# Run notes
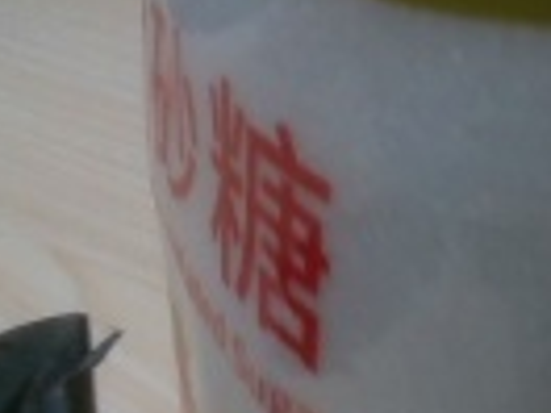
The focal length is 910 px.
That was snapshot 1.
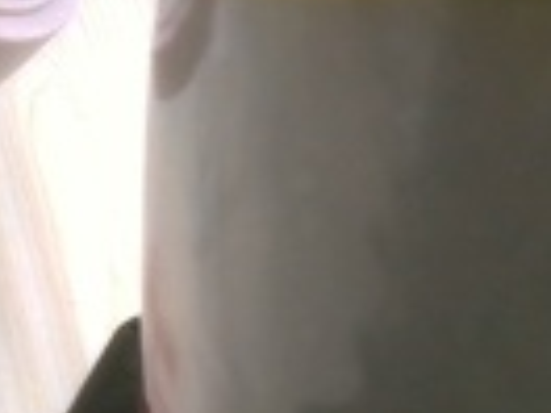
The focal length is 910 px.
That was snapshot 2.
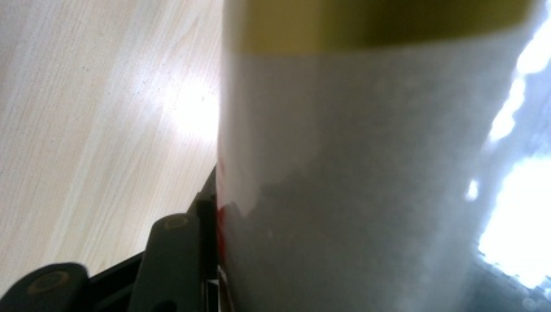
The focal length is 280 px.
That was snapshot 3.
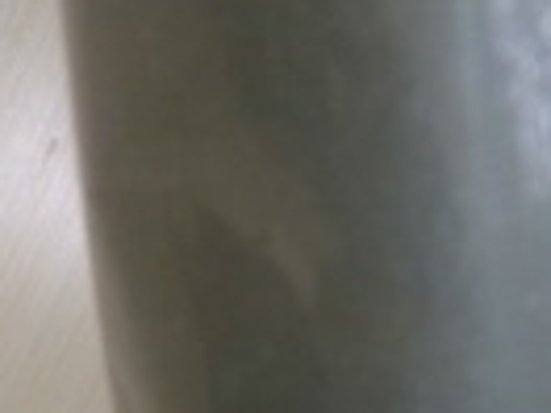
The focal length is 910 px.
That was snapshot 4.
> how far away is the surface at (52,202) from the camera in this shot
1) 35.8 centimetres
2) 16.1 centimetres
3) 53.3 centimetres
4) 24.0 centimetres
1
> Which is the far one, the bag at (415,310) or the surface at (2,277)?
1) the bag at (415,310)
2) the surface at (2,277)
2
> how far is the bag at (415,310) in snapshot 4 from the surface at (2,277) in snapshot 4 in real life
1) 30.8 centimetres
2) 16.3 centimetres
1
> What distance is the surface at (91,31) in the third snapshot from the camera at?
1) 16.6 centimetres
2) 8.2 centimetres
1
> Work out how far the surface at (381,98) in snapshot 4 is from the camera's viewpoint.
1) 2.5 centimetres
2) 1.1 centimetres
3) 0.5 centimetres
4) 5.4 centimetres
4
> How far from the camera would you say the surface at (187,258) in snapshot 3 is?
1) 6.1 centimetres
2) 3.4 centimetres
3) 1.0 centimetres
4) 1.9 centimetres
1
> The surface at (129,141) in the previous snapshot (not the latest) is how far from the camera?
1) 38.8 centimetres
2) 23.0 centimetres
2
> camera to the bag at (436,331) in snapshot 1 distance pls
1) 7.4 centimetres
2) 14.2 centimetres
1
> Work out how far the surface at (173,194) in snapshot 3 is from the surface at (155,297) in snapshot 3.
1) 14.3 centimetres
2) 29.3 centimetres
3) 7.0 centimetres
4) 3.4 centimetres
2
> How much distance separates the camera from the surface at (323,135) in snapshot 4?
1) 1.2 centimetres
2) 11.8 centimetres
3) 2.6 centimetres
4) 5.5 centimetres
4
